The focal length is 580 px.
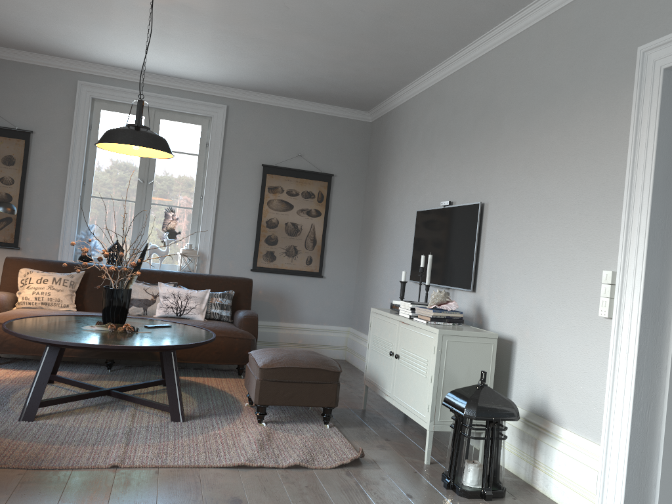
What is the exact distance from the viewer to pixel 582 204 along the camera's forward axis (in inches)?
118

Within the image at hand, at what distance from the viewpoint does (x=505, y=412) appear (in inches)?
112

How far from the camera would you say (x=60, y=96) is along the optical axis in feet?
18.5

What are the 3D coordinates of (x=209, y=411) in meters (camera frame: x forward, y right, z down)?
(3.83, -0.83, 1.07)

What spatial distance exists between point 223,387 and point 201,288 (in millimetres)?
1207

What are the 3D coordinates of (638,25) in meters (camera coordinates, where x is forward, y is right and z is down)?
(2.74, 1.43, -1.05)

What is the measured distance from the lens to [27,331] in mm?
3407

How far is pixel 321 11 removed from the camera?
3.92m

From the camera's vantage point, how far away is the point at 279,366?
359cm

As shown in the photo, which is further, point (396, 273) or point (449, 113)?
point (396, 273)

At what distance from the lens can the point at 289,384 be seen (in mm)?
3612

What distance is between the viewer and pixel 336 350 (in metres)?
6.37

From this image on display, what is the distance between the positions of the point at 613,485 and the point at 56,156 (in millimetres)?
5347

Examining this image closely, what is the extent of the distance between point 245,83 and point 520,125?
122 inches

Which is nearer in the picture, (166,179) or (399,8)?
(399,8)

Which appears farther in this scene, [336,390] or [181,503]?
[336,390]

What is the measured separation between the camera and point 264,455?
10.1 feet

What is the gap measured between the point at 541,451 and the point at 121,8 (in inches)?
158

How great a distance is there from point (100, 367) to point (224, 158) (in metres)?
2.44

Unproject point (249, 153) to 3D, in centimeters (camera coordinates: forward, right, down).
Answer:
(613, -91, -99)

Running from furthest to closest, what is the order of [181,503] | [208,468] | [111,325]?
[111,325] > [208,468] > [181,503]

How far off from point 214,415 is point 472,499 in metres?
1.70

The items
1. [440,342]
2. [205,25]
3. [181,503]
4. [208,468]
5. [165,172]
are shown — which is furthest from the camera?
[165,172]
